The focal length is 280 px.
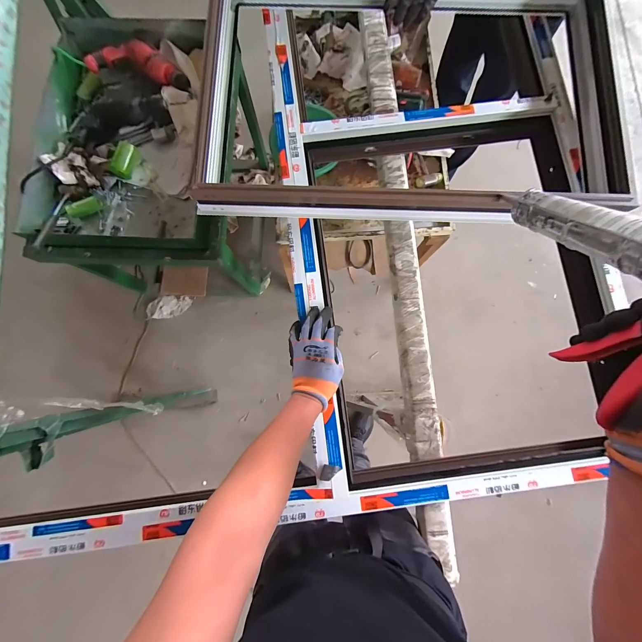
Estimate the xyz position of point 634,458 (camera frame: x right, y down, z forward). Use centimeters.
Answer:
(26.2, 11.5, 23.6)

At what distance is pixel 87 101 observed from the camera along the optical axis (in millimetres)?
877

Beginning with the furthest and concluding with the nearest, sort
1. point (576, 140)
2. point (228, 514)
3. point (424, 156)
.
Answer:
point (424, 156)
point (576, 140)
point (228, 514)

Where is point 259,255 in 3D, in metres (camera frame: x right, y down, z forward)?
(-0.301, -0.323, 1.391)

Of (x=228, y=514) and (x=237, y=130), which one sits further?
(x=237, y=130)

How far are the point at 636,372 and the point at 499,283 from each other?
139.7 cm

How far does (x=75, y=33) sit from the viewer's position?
859 millimetres

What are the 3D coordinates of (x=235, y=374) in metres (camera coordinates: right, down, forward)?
(-0.437, 0.274, 1.452)

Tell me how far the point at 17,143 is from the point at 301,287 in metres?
0.882

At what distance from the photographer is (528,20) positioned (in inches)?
26.26

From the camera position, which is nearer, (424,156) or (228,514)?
(228,514)

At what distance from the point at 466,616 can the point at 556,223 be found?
1.658 m

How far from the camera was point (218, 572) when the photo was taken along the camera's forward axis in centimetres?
25.9

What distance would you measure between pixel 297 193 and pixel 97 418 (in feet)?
3.110

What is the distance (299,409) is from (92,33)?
1.307 meters

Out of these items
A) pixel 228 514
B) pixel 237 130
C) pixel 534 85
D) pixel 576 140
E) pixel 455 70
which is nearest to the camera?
pixel 228 514

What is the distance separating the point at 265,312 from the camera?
1499 millimetres

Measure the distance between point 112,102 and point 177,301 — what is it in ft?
2.865

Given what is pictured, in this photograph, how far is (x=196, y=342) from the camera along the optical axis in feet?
4.764

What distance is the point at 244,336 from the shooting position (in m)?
1.491

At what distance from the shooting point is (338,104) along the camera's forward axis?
96.9 centimetres

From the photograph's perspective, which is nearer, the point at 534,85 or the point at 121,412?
the point at 534,85

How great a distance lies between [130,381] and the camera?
4.621 ft
